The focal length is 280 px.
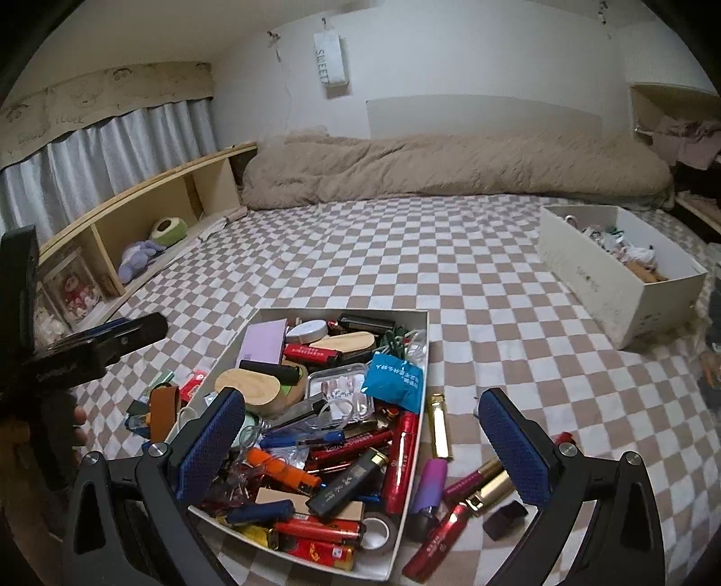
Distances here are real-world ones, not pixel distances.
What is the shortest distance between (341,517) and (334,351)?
0.608 feet

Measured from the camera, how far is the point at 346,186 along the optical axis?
3.226 ft

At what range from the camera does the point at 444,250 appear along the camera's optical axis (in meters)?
0.582

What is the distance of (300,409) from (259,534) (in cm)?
13.2

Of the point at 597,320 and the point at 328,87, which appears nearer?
the point at 597,320

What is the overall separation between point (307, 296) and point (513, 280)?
392mm

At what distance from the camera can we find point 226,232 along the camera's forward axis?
913 mm

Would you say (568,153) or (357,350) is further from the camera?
(568,153)

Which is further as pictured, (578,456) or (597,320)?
(597,320)

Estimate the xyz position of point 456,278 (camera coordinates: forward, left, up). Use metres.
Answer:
(0.495, -0.172, 0.059)

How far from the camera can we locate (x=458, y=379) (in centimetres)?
31.4

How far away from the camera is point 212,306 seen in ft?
1.809

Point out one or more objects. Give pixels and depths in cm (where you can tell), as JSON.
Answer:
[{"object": "checkered bed", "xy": [406, 252], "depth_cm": 60.0}, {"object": "small black cube", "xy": [505, 518], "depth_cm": 15.6}, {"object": "white shoebox", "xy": [622, 288]}, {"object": "purple lighter", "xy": [429, 491], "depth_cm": 20.6}, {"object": "clear nail-tip case", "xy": [343, 391]}, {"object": "white container", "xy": [395, 550]}]

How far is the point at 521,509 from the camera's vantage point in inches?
6.31

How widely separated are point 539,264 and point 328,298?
17.14 inches

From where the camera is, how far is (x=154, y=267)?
72.5 centimetres

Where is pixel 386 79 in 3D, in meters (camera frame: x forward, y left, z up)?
(0.921, -0.104, 1.027)

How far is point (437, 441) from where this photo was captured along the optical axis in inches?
9.92
